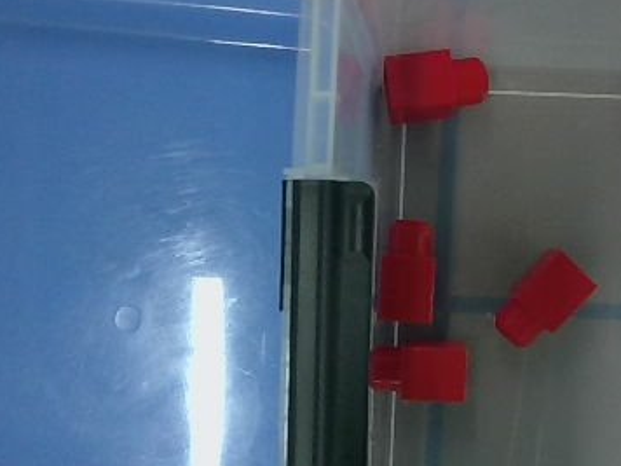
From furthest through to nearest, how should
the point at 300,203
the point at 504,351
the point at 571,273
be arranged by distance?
1. the point at 504,351
2. the point at 571,273
3. the point at 300,203

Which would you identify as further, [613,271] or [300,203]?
[613,271]

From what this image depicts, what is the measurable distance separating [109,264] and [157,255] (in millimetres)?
29

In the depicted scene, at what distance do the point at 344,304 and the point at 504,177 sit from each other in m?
0.201

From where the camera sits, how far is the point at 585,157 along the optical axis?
464 millimetres

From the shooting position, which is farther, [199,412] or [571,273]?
[199,412]

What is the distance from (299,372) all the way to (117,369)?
0.734ft

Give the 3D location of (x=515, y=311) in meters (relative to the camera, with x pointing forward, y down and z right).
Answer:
(0.445, 0.043, 0.114)

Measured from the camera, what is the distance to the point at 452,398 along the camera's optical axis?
44.5 cm

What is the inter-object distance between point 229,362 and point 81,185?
13.4cm

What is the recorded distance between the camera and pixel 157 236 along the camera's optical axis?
0.493 meters

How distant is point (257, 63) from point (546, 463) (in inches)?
11.40

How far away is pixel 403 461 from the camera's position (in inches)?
18.75

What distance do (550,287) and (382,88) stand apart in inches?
5.66

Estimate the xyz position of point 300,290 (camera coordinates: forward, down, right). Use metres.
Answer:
(0.305, 0.022, -0.003)

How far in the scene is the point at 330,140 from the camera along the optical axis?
0.309 metres

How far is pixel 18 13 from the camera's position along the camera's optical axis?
0.490m

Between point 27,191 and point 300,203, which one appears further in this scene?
point 27,191

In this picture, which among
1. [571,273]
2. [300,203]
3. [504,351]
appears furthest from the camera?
[504,351]

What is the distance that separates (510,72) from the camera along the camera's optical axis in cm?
46.7

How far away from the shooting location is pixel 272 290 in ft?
1.594

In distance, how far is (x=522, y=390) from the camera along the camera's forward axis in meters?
0.469

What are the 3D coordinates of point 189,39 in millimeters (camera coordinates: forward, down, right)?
(486, -110, -68)
